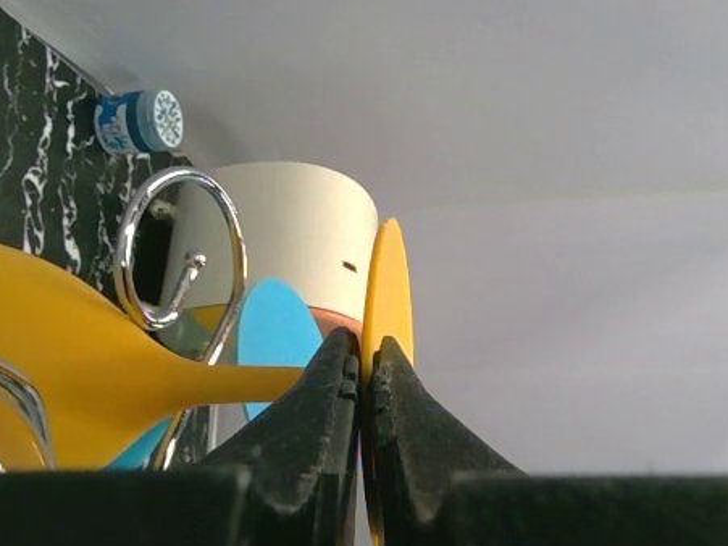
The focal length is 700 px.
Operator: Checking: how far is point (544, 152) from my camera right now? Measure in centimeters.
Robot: 85.2 centimeters
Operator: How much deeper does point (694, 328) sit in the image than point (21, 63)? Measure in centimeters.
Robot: 25.0 centimeters
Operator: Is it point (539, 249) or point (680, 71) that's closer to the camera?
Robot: point (680, 71)
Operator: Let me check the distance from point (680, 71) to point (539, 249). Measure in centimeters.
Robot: 32.2 centimeters
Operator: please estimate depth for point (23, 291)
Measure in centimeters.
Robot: 15.6 centimeters
